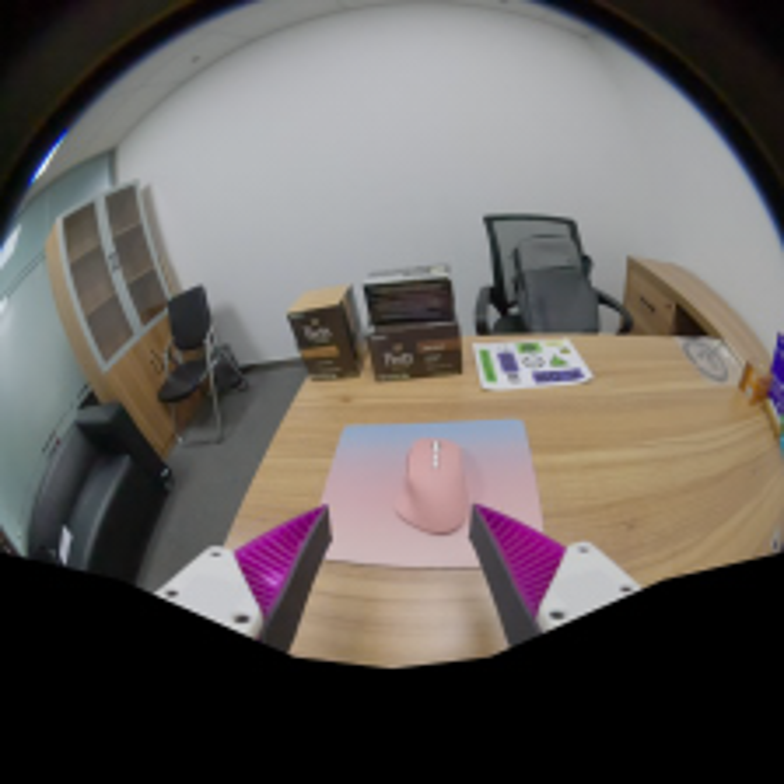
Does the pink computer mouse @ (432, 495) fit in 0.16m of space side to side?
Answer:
yes
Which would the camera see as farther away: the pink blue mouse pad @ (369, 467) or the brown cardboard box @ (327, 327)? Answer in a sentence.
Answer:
Comparing how far the pink blue mouse pad @ (369, 467) and the brown cardboard box @ (327, 327) are from the camera, the farther is the brown cardboard box.
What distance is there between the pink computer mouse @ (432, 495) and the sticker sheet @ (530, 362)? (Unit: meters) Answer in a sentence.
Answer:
The actual distance between the pink computer mouse @ (432, 495) and the sticker sheet @ (530, 362) is close to 0.322m.
